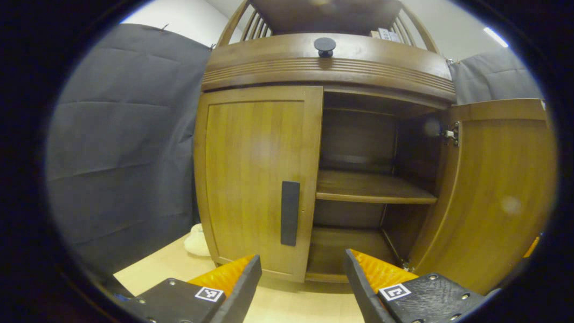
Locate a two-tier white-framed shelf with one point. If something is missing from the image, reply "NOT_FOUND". NOT_FOUND
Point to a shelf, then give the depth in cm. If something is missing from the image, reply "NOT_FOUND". (x=372, y=188), 42 cm
